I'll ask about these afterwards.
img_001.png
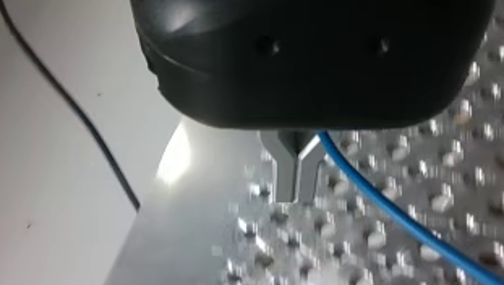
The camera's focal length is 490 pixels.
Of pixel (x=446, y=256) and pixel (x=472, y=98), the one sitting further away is pixel (x=472, y=98).
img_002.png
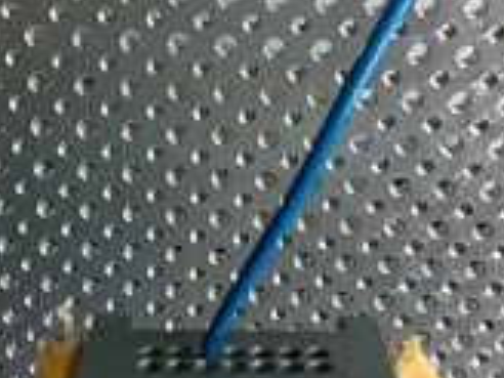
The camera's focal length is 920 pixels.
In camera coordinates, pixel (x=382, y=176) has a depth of 0.41 metres.
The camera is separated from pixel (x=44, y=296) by 0.44 metres.
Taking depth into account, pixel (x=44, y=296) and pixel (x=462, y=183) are 0.20 metres apart.
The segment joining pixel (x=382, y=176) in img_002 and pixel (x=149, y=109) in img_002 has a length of 0.11 metres.
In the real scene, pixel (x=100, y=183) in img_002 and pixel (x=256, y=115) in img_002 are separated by 0.08 metres, point to point.
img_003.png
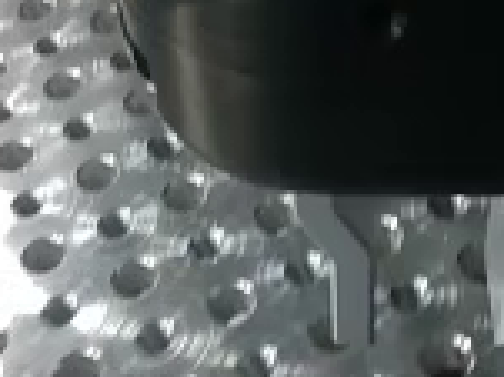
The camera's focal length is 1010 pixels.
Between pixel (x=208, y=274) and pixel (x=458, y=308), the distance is 0.05 metres.
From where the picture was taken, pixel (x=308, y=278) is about 0.18 metres away.
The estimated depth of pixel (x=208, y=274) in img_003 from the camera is 0.18 metres.
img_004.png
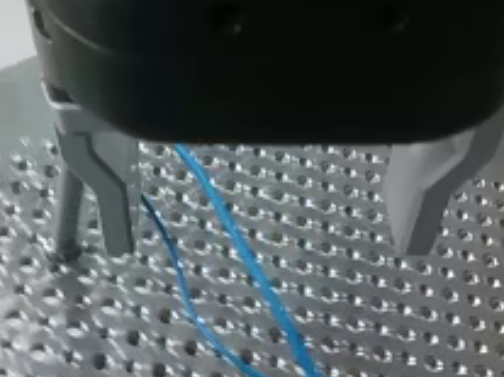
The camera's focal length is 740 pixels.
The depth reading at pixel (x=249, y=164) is 0.43 metres.
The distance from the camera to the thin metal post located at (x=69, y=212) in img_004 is 0.33 metres.
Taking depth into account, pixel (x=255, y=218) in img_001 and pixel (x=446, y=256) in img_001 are 0.08 metres apart.
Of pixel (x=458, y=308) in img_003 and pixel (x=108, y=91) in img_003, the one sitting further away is pixel (x=108, y=91) in img_003.
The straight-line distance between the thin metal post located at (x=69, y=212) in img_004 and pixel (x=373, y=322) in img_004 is 0.17 metres.
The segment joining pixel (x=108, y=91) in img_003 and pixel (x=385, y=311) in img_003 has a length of 0.08 metres.
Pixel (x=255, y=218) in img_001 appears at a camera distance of 0.21 metres.
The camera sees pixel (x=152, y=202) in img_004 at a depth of 0.39 metres.
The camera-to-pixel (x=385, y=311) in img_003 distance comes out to 0.17 metres.
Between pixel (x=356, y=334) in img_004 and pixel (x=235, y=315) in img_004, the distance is 0.07 metres.
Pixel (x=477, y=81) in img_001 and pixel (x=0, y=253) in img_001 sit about 1.19 metres from each other.
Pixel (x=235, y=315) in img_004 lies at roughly 0.37 metres from the camera.
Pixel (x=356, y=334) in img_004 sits 0.39 metres from the camera.
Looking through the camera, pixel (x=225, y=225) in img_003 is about 0.19 metres away.
